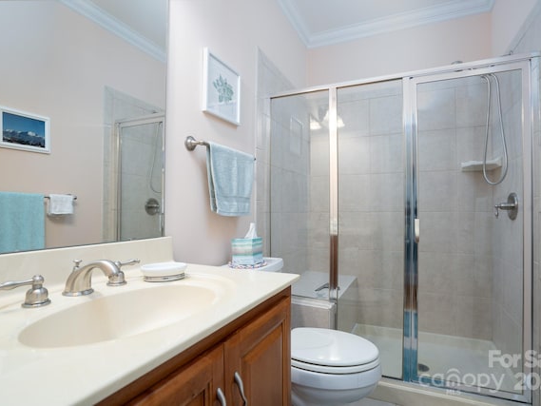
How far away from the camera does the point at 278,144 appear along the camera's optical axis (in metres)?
2.08

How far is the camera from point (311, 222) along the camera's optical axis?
2.05 m

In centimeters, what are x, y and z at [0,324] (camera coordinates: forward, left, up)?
(58, 54, -24)

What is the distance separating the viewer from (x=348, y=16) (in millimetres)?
2369

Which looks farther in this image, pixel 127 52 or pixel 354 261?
pixel 354 261

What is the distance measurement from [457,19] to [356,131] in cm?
141

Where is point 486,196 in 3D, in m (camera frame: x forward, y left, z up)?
(1.78, -1.43, 0.04)

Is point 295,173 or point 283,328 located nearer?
point 283,328

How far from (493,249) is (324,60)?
2166 millimetres

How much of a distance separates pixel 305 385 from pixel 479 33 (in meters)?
2.86

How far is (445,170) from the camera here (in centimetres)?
184

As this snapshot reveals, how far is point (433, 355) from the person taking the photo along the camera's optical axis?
5.75ft

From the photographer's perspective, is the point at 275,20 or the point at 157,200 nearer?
the point at 157,200

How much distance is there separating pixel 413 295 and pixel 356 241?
50 cm

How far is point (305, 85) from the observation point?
2.75 metres

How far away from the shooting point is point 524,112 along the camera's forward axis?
1465 mm

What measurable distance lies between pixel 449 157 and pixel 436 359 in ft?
4.36

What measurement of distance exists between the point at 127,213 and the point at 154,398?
28.5 inches

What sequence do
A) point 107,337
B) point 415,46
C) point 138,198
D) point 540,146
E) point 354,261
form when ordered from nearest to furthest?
1. point 107,337
2. point 138,198
3. point 540,146
4. point 354,261
5. point 415,46

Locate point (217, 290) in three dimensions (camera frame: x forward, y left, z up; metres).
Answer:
(0.85, 0.16, -0.26)

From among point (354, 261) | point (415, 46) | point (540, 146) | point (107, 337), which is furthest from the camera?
point (415, 46)

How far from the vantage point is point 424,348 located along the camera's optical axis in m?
1.76

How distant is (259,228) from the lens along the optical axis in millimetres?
1904
